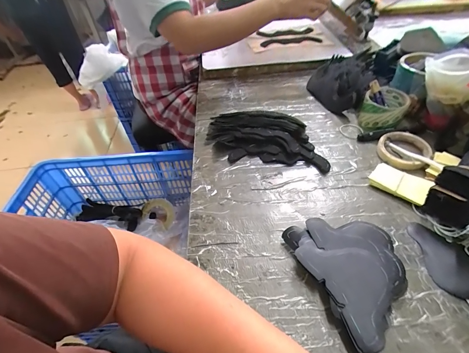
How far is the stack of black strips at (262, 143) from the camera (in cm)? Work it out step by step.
Endpoints: (207, 141), (319, 155)
Physical size ≈ 24.8 cm
Size in the image = sqrt((319 - 207)^2 + (155 - 141)^2) = 113 px
Focal length ≈ 260 px
Distance = focal length * physical size / size in the image = 260 * 24.8 / 113 = 57.1 cm
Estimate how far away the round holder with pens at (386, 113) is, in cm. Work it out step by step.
Endpoints: (359, 108), (408, 108)
Physical size ≈ 10.7 cm
Size in the image = 408 - 359 = 49 px
Distance = focal length * physical size / size in the image = 260 * 10.7 / 49 = 56.8 cm
